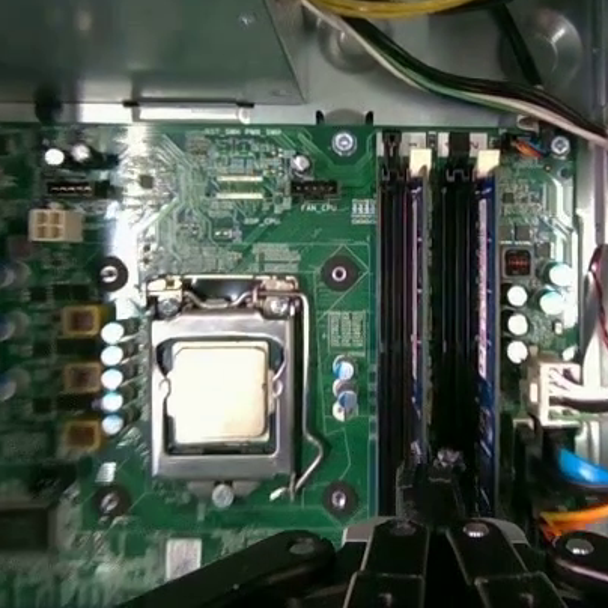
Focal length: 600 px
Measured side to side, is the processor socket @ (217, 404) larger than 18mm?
yes

